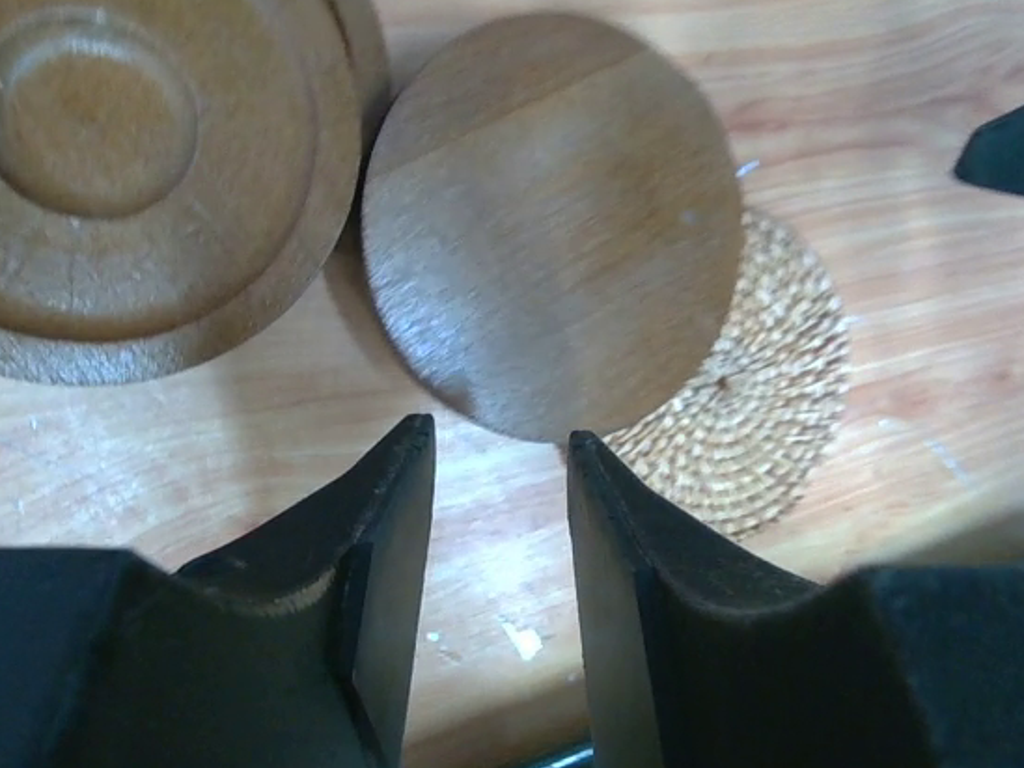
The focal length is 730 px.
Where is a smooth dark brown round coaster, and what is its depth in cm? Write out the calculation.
Position in the image: (551, 200)
Endpoints: (552, 15), (552, 440)
Size in pixels = 440 - 15 = 425 px
True size ≈ 10.7 cm
Depth = focal length × true size / size in pixels = 730 × 10.7 / 425 = 18.4 cm
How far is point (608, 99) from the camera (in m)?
0.187
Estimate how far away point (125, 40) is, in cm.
14.9
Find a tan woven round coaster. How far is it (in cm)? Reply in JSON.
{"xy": [733, 446], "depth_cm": 23.4}
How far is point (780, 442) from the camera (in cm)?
24.1
